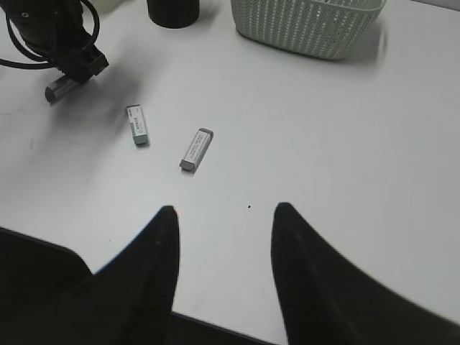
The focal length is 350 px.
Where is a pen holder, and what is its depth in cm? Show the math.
Location: (173, 11)
Opposite edges: (149, 14), (199, 14)
Apparent size = 199 − 149 = 50 px
Real size ≈ 7.1 cm
Depth = focal length × real size ÷ apparent size = 350 × 7.1 ÷ 50 = 49.7 cm
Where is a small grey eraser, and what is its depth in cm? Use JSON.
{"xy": [60, 88], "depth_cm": 40.3}
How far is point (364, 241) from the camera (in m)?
0.345
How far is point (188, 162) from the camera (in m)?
0.369
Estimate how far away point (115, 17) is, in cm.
50.9
